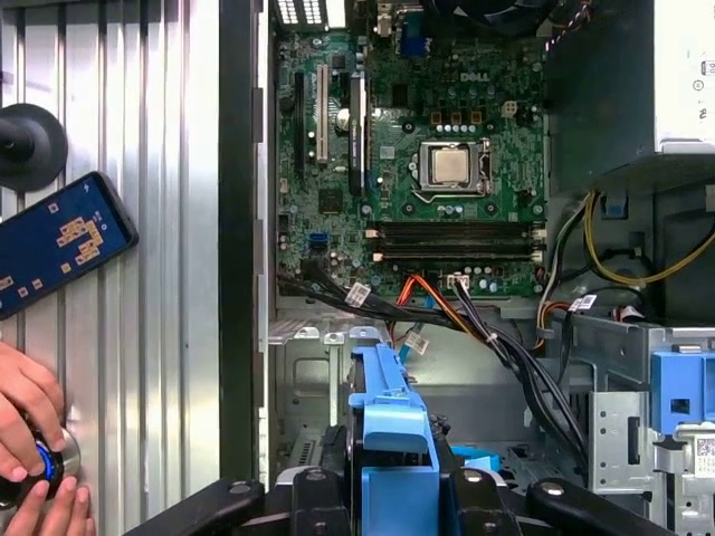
If I drew a straight line from point (x=77, y=238) to point (x=201, y=226), how long would it be, in cm? Round it. Answer in a sentence.
Answer:
I get 11 cm.
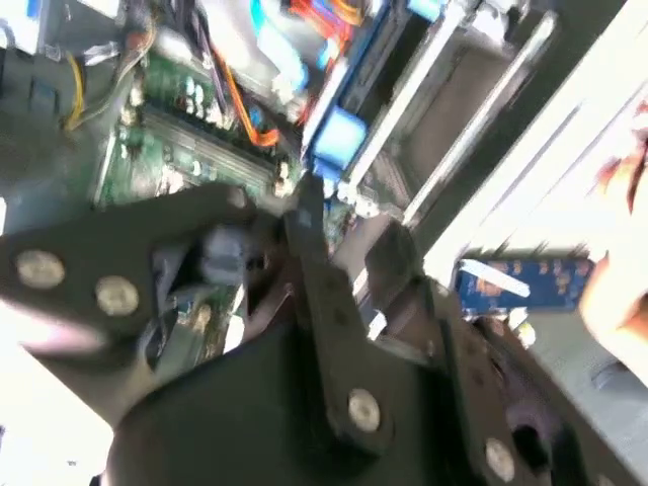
If I drew a straight line from point (x=470, y=162) to point (x=556, y=451), how long would it be, in cm? Round it. Answer in a sentence.
Answer:
I get 17 cm.
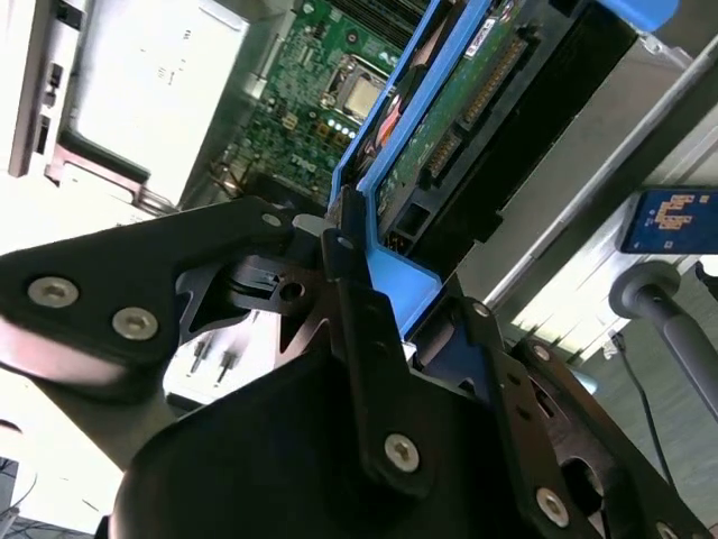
If I drew a straight line from point (x=696, y=417) to point (x=507, y=285), how long would it be, in cm? Round it. Answer in a sentence.
Answer:
I get 213 cm.
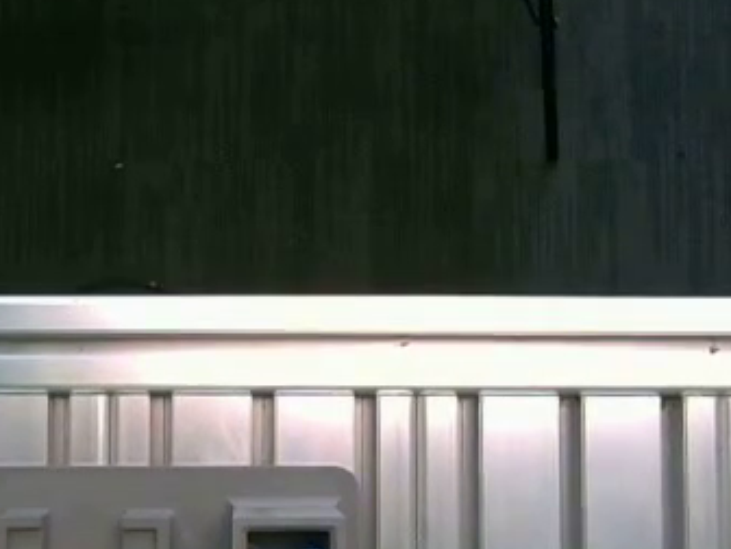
If I drew a straight line from point (x=155, y=9) to point (x=9, y=168), how long would it be, in cm? Round it. Answer in a sentence.
Answer:
I get 28 cm.
